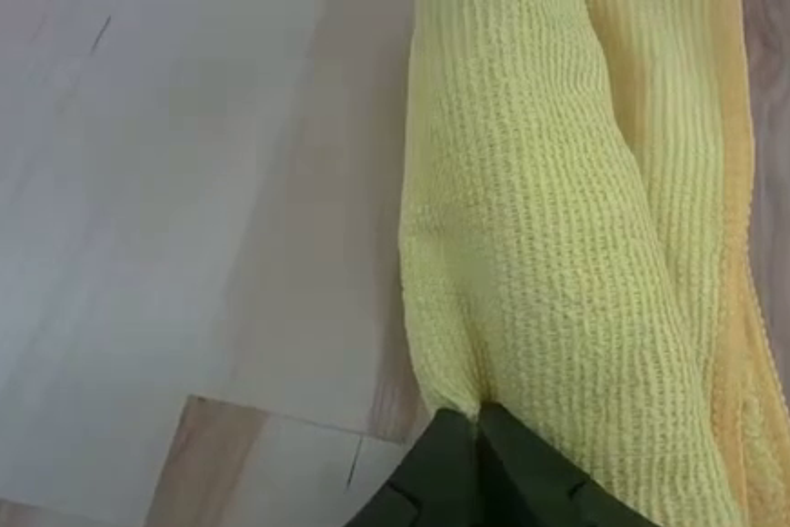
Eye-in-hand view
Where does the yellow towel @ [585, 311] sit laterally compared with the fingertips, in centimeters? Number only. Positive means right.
1.8
